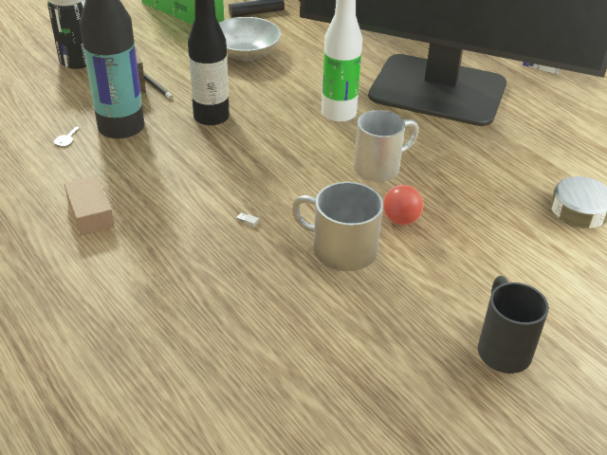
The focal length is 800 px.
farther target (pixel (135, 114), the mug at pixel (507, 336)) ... pixel (135, 114)
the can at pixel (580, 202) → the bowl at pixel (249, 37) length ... 0.71 meters
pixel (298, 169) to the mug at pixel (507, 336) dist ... 0.46 meters
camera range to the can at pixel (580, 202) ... 1.14 meters
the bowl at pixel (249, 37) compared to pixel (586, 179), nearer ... pixel (586, 179)
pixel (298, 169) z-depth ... 1.23 meters
